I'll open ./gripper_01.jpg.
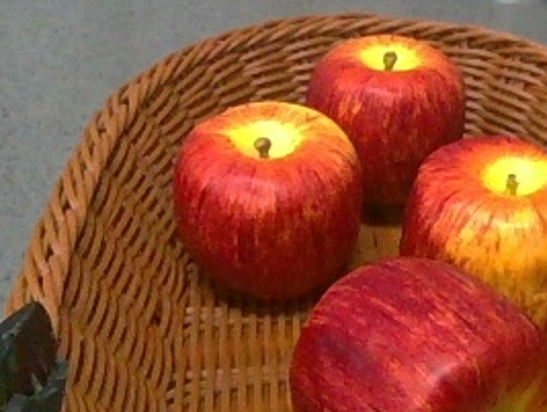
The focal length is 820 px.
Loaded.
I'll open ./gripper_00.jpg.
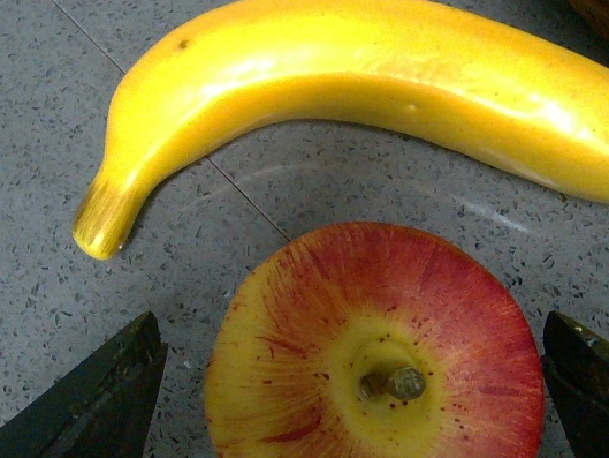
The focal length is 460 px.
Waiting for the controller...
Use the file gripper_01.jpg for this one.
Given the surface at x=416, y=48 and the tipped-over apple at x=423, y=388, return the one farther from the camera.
surface at x=416, y=48
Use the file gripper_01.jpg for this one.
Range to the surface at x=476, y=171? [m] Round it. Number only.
0.28
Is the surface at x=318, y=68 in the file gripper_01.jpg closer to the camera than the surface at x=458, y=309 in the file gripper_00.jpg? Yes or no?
No
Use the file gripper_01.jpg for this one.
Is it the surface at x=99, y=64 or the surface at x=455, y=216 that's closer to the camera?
surface at x=455, y=216
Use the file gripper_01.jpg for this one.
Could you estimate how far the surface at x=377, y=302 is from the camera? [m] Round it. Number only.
0.22
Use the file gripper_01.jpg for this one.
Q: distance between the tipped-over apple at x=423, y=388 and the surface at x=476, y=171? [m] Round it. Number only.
0.10
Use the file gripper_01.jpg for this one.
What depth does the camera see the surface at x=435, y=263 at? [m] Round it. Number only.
0.23
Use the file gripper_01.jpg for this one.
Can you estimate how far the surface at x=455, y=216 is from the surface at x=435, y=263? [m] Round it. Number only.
0.03
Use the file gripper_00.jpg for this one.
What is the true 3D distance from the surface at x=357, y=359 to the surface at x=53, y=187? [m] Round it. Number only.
0.13
